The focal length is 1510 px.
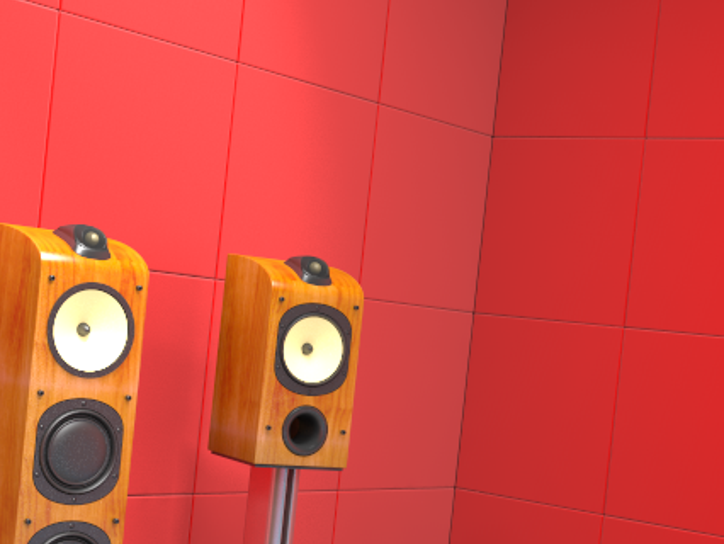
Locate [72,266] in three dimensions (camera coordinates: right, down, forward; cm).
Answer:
(-48, -1, 256)

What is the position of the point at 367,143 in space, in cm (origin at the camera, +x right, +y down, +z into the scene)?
(2, -32, 389)

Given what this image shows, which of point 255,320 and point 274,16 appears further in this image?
point 274,16

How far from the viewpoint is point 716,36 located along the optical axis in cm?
385

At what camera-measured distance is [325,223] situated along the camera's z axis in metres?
3.78

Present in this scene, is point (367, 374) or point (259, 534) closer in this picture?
point (259, 534)

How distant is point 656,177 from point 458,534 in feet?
3.78

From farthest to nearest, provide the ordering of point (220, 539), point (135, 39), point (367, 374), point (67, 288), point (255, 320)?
point (367, 374), point (220, 539), point (135, 39), point (255, 320), point (67, 288)

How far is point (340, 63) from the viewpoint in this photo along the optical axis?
380 centimetres

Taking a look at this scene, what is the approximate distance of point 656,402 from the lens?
3850 mm

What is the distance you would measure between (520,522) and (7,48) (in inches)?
74.4

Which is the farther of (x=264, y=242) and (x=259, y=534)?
(x=264, y=242)

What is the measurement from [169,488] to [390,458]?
776mm

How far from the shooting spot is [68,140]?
319cm

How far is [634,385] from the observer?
12.8ft

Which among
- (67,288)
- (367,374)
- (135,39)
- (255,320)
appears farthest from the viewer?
(367,374)

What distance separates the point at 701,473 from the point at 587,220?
29.8 inches

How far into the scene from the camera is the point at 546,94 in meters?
4.18

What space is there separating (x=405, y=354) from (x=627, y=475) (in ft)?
2.22

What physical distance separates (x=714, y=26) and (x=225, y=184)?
1328mm

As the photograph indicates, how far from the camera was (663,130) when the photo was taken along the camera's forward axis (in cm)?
392

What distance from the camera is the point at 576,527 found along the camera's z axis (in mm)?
3967

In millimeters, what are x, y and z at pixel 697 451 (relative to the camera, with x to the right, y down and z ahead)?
(852, 454, 3757)
